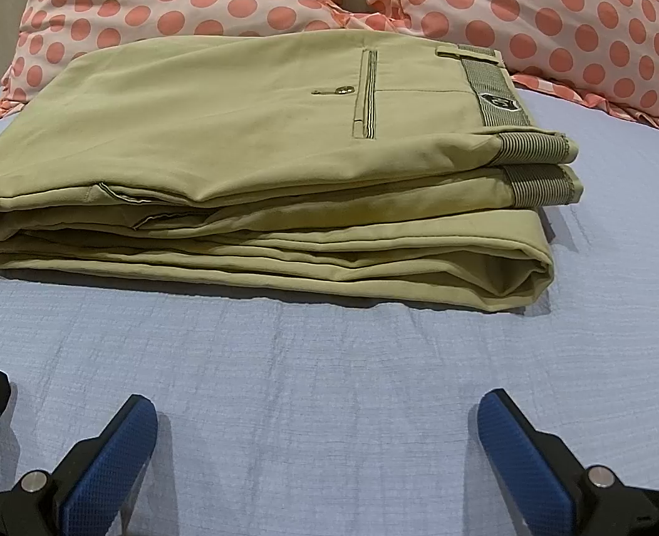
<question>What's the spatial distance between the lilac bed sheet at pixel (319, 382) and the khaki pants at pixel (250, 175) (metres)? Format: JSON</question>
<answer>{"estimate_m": 0.079}</answer>
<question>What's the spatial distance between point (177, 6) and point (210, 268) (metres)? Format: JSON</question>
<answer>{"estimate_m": 0.332}</answer>
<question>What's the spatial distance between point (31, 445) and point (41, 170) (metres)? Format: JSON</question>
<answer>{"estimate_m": 0.119}</answer>
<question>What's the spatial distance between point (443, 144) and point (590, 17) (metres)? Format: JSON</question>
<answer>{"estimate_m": 0.322}</answer>
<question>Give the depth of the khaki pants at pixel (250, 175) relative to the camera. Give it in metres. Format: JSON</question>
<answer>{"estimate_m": 0.141}</answer>
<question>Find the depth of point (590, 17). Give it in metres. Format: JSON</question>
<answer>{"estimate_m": 0.257}</answer>
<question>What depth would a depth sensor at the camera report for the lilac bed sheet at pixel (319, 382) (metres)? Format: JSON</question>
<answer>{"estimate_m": 0.120}</answer>
